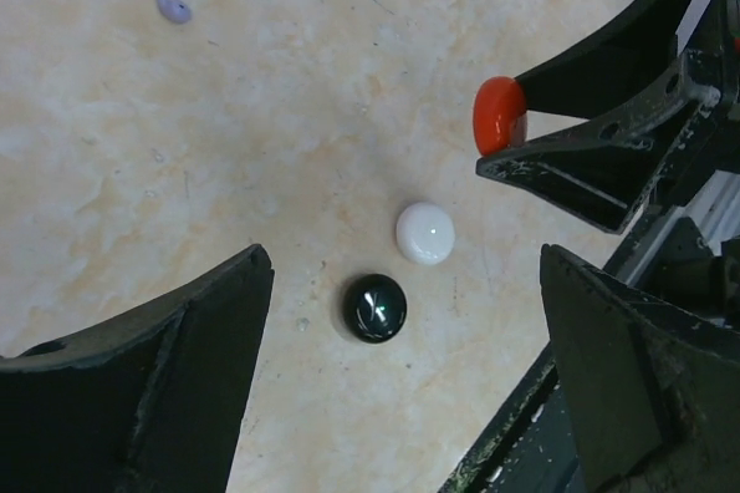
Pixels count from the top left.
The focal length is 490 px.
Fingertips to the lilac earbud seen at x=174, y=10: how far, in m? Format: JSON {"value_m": 0.274}
